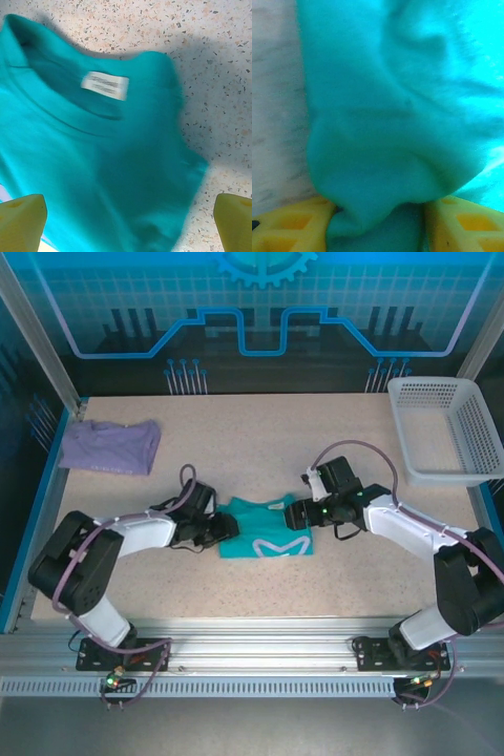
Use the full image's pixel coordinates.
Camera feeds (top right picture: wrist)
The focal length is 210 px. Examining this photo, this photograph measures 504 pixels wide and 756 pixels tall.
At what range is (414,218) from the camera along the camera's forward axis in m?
0.08

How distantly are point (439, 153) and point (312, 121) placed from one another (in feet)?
0.16

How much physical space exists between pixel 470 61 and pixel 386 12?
4.7 cm

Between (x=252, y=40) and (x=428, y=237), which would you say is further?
(x=428, y=237)

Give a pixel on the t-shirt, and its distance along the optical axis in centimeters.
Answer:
(397, 131), 7.3 centimeters

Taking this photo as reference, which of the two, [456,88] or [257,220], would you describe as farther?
[456,88]

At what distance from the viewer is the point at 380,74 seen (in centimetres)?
7.4

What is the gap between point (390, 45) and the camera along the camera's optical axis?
0.256 feet

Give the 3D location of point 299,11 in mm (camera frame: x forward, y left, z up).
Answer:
(66, 26, 37)

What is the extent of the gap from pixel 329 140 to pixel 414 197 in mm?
36

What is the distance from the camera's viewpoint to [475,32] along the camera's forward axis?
9.5 cm

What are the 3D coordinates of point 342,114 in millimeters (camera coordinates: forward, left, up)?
(71, 12, 4)

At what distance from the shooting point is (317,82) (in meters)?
0.07

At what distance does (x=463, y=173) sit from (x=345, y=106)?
0.05 m

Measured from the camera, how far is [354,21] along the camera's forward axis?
7.0 cm

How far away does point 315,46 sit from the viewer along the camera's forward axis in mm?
68

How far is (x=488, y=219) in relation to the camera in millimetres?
66
